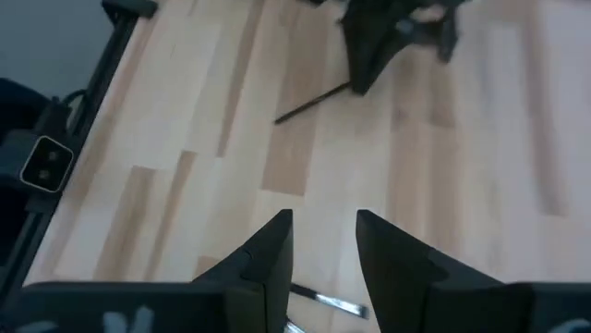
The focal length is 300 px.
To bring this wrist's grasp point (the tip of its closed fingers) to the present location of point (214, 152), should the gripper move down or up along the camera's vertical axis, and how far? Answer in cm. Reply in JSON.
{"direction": "up", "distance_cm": 3.5}

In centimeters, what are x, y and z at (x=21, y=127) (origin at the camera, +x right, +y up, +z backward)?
(-26.4, 3.9, -28.5)

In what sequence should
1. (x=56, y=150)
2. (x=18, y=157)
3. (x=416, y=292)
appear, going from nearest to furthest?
(x=416, y=292), (x=18, y=157), (x=56, y=150)

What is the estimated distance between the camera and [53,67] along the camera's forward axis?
1.049ft

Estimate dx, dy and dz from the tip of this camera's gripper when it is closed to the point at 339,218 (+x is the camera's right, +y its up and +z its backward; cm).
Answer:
(3.3, -3.2, -19.3)

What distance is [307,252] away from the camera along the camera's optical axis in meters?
0.288

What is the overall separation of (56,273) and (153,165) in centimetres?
12.2

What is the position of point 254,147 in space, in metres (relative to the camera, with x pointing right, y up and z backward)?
(-0.044, 0.022, -0.316)

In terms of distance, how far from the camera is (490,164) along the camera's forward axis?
0.341 meters

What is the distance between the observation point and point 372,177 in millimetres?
320

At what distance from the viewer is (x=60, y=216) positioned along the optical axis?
27.3cm

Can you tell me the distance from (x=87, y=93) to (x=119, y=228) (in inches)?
5.91

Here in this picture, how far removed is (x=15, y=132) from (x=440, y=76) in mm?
439

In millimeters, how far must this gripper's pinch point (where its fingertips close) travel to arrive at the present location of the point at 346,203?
204

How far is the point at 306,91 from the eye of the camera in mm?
345

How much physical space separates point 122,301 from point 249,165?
0.276 meters

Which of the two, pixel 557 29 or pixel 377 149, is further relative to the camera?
pixel 557 29

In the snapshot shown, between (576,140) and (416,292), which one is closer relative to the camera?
(416,292)

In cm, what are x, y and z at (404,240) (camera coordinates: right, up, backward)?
(2.8, -1.9, -7.9)

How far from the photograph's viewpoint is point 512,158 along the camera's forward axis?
1.136 feet

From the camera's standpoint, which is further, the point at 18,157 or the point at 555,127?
the point at 555,127

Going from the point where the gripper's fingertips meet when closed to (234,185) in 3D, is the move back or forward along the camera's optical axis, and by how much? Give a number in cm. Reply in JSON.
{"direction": "forward", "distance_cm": 19.2}

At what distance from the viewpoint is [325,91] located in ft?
1.140

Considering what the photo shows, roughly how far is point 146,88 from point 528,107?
0.458 metres

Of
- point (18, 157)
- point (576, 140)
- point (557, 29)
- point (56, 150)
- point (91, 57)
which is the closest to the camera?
point (18, 157)

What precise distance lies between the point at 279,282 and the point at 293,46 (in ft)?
1.111

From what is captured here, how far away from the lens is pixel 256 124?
1.065ft
